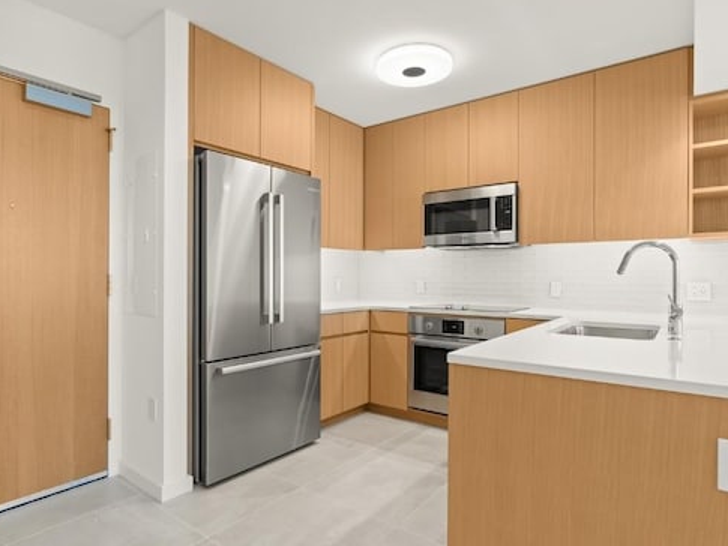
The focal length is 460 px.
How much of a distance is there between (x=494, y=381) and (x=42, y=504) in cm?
241

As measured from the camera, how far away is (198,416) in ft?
8.17

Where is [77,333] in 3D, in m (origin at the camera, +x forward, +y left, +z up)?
(2.50, 1.59, -0.34)

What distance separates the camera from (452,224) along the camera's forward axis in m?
3.83

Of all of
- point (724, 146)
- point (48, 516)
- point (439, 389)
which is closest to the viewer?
point (48, 516)

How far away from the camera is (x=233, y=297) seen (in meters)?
2.63

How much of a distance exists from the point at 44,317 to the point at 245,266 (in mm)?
1078

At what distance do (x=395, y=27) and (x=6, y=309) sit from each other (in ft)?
8.41

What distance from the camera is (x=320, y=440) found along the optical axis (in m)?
3.30

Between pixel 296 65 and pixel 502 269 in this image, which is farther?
pixel 502 269

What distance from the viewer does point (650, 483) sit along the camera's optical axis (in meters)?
1.14

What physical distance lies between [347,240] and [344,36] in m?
1.84

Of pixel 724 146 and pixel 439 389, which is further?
pixel 439 389

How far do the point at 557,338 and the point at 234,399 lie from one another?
1.76 m

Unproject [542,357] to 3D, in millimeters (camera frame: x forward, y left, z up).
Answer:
(1365, -515, -246)

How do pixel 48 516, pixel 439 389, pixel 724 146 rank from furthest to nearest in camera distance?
pixel 439 389
pixel 724 146
pixel 48 516

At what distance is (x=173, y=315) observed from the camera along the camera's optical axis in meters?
2.44

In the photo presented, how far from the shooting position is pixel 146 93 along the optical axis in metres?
2.54

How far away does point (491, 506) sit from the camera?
1.35 meters

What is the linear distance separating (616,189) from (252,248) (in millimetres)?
2446

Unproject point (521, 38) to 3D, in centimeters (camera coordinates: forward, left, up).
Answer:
(283, -93, 140)

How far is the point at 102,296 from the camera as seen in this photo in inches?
103
